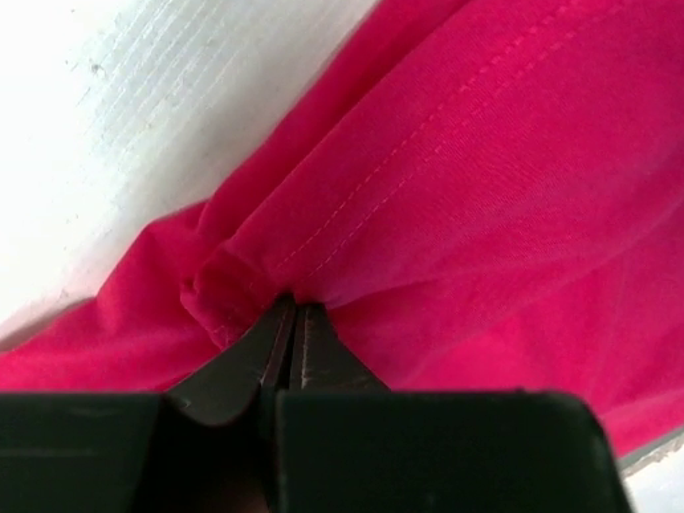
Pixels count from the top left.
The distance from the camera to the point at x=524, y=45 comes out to 116 mm.
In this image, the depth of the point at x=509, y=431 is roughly 34 mm.
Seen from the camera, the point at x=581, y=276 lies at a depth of 167 mm.
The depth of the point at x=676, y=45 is 126 mm.
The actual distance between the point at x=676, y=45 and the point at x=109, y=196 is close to 144 mm.
